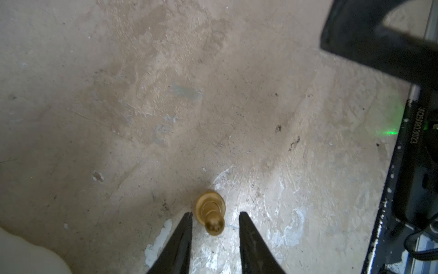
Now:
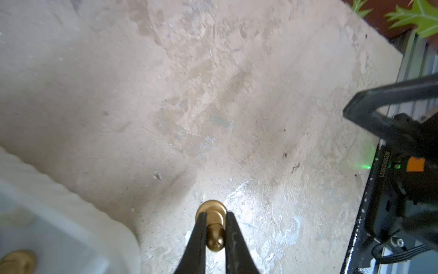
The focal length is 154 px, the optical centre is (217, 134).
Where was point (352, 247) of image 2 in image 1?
[376, 239]
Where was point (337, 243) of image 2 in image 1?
[356, 237]
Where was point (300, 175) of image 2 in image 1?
[301, 153]
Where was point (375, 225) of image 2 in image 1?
[407, 208]
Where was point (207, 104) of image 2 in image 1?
[162, 70]
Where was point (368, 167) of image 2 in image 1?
[394, 132]
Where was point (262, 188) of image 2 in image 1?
[248, 176]
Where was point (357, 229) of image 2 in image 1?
[382, 214]
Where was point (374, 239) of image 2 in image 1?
[406, 225]
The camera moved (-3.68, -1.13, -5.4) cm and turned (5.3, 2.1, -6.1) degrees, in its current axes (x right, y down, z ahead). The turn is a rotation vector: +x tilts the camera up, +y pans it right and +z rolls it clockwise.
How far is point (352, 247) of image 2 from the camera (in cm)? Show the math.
In image 1: (376, 239)
Lens distortion: small, but non-square pixels can throw off triangulation
Estimated depth ≈ 20.3 cm
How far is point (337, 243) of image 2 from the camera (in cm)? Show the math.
In image 1: (356, 237)
Lens distortion: small, but non-square pixels can throw off triangulation
Estimated depth ≈ 20.0 cm
